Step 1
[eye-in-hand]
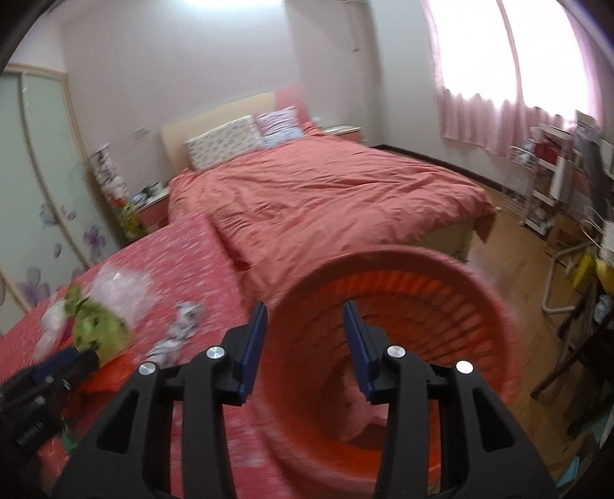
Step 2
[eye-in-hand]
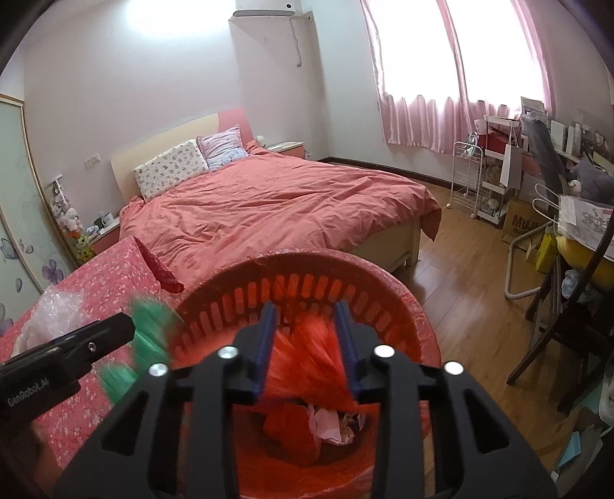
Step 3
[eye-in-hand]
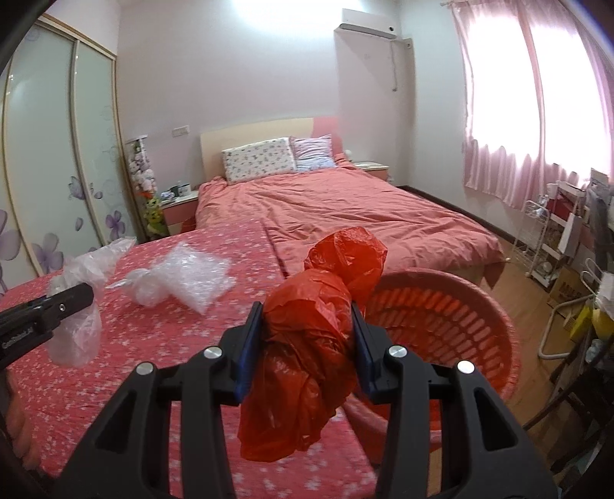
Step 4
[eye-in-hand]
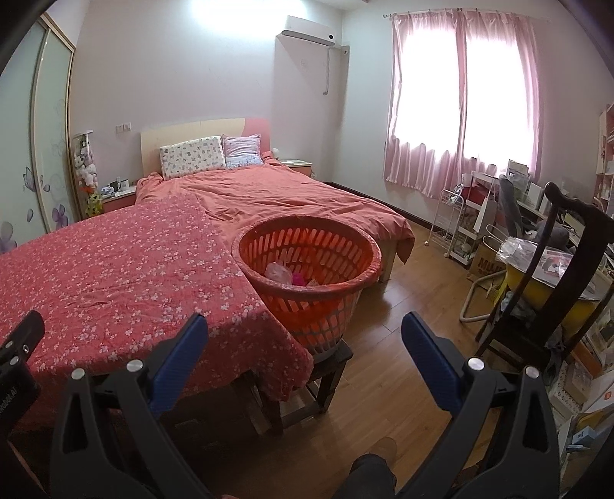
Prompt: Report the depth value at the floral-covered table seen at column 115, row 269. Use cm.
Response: 30 centimetres

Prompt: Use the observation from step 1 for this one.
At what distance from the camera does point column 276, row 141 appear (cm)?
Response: 201 centimetres

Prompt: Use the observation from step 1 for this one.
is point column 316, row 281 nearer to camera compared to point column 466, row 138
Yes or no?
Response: Yes

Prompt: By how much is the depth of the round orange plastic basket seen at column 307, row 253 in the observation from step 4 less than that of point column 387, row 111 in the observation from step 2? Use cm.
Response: 141 centimetres

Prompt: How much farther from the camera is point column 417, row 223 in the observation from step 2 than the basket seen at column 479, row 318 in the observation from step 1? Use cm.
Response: 88 centimetres

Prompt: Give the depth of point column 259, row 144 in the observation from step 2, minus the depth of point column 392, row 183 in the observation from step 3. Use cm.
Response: -60 centimetres

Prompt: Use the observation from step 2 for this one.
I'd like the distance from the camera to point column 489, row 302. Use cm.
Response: 89 centimetres

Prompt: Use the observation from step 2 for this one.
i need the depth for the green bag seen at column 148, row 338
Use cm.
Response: 14 centimetres

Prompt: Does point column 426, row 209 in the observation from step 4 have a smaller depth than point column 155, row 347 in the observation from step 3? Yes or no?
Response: No

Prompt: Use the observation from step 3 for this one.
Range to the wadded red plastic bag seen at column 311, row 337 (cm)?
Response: 9 centimetres

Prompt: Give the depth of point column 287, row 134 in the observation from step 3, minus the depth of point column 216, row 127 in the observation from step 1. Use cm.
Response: 29 centimetres

